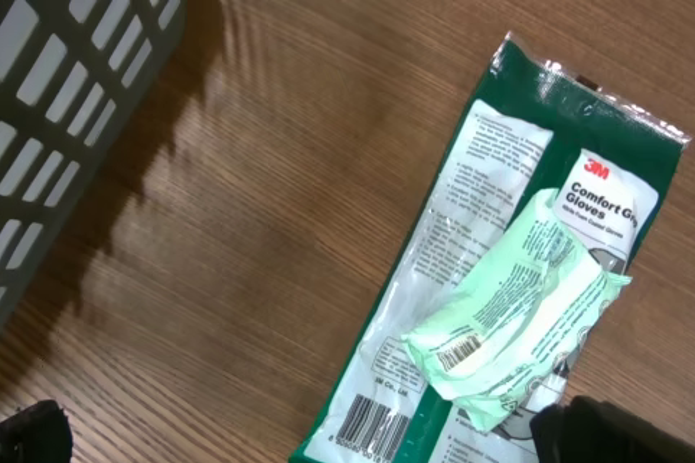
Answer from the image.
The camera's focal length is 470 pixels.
How far is the fingertip position from the green pack @ (392, 455)? 19.7cm
